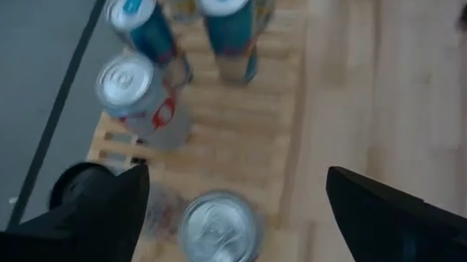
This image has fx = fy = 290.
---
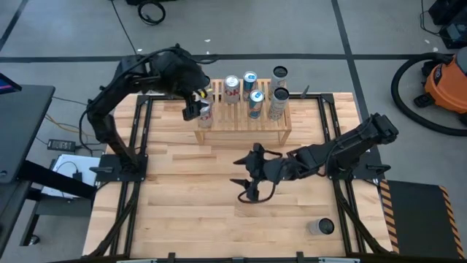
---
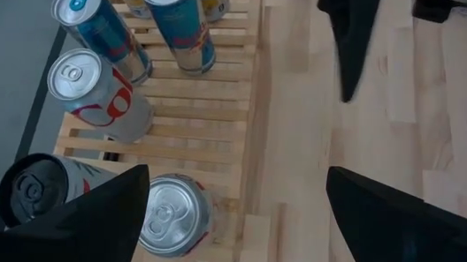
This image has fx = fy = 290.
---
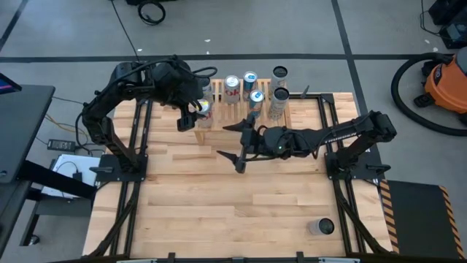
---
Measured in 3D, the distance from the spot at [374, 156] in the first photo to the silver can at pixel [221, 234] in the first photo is 37.5 cm.
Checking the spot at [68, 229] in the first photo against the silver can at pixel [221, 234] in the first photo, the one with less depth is the spot at [68, 229] in the first photo.
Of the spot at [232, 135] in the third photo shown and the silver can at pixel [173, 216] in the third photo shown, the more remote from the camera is the spot at [232, 135] in the third photo shown.
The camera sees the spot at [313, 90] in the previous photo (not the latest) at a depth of 53.3 cm.
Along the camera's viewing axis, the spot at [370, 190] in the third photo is 8.5 cm out.
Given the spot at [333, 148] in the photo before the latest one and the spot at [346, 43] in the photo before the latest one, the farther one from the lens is the spot at [333, 148] in the photo before the latest one.
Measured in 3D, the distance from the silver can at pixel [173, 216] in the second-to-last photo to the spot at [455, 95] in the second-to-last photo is 53.1 cm.
